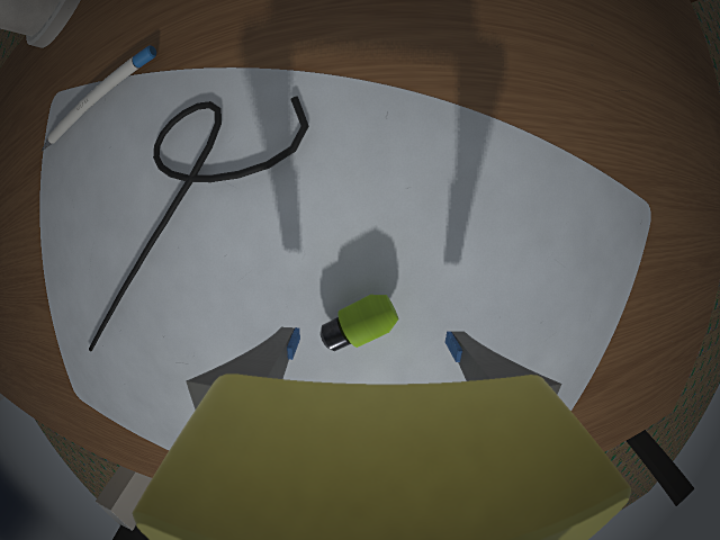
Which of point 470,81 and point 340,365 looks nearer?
point 470,81

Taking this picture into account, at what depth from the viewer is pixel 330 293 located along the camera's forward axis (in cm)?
15.2

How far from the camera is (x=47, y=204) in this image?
0.137 m

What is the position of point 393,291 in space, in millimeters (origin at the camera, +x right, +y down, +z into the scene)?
(17, 12, 151)

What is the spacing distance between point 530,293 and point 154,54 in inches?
10.71

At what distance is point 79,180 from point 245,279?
6.32 inches

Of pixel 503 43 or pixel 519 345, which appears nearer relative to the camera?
pixel 503 43

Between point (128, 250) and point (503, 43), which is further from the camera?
point (128, 250)

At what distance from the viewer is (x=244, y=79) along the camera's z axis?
0.396ft

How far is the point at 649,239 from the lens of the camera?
0.454ft

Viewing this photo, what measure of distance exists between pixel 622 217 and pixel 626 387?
17.2 cm

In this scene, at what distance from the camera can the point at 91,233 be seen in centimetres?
14.4

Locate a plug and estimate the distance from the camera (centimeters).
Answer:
(360,323), 13.4 centimeters

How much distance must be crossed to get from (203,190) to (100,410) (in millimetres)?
282

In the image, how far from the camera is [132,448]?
8.29 inches

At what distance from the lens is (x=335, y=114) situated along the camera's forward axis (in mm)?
127

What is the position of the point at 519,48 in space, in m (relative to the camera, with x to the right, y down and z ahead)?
(0.090, -0.124, 0.112)

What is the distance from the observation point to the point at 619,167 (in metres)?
0.126

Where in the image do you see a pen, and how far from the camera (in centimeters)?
[100, 92], 11.0 centimeters
